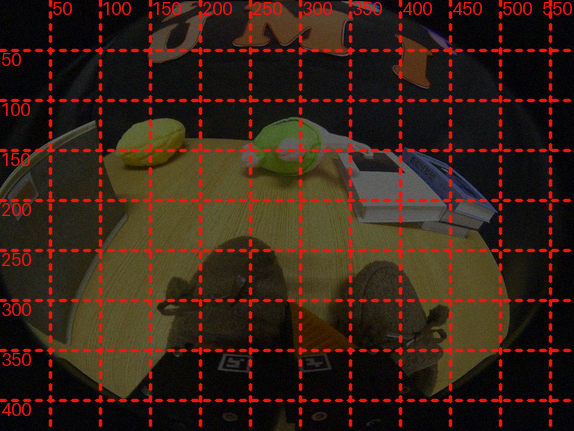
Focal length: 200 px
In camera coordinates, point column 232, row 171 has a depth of 0.376 m.
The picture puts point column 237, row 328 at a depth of 0.085 m.
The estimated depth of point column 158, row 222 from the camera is 0.246 m.
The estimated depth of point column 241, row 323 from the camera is 0.089 m.
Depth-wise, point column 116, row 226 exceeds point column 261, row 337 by 0.128 m.
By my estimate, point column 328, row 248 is 0.249 m from the camera.
